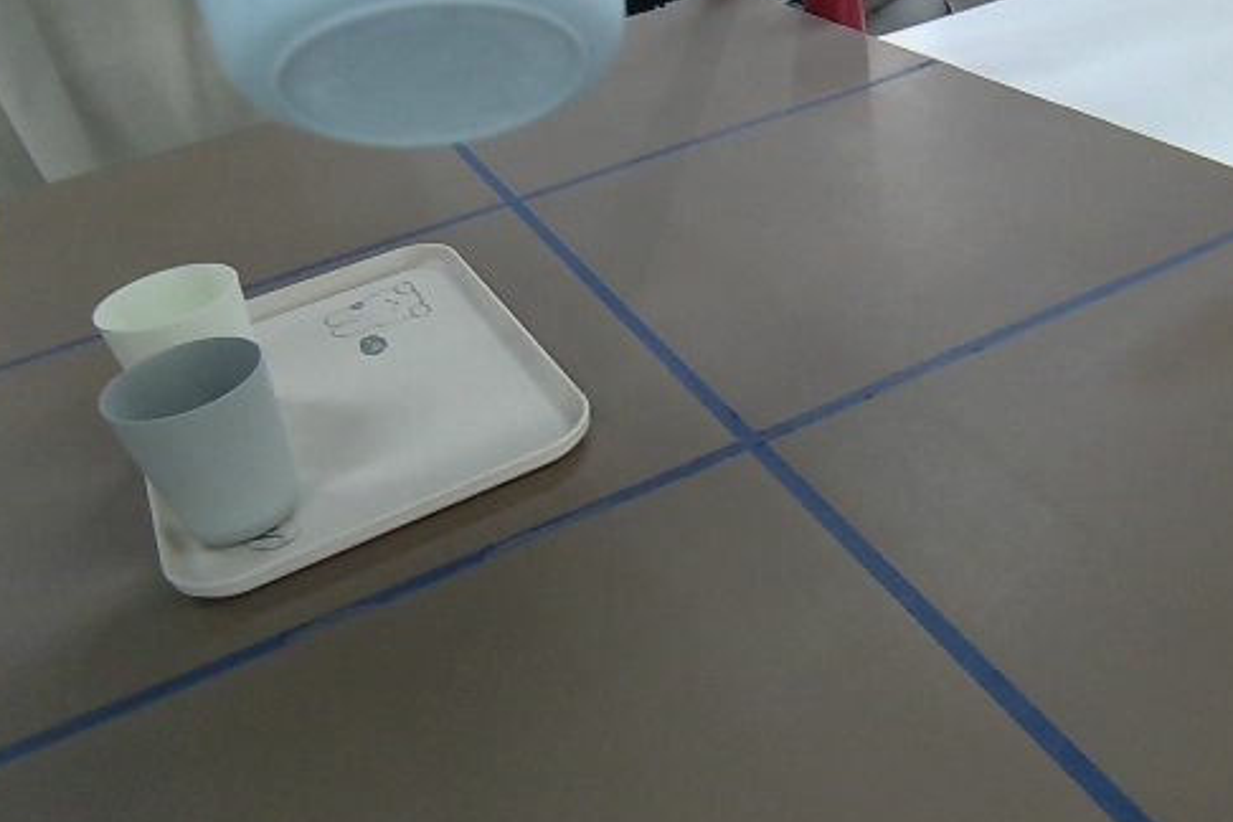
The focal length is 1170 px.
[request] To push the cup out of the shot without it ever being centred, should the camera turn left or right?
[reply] Right
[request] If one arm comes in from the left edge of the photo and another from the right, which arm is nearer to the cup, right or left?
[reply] Left
